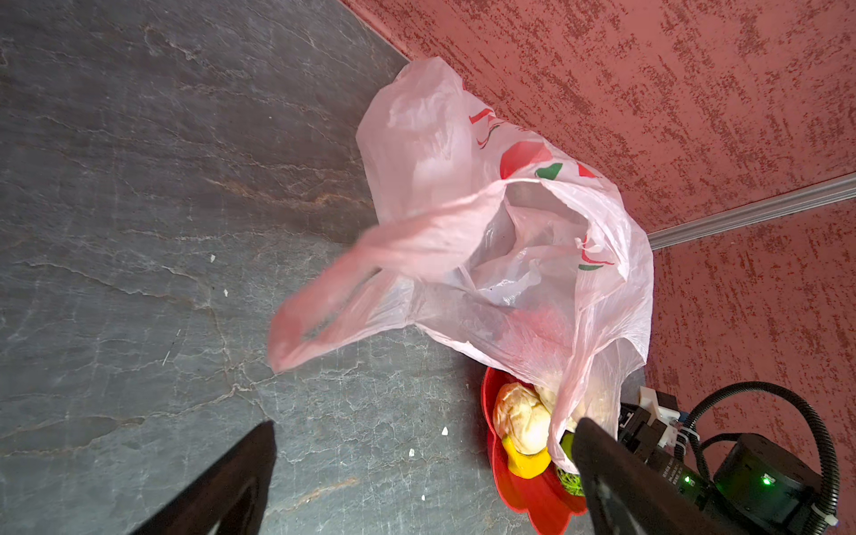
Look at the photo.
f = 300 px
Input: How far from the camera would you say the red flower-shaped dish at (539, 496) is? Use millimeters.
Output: 373 mm, roughly.
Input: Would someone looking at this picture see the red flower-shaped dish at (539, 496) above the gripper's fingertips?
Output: No.
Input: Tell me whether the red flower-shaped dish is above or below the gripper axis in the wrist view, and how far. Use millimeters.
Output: Moving 320 mm down aligns it.
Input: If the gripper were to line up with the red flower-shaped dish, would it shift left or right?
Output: For the red flower-shaped dish, it's right.
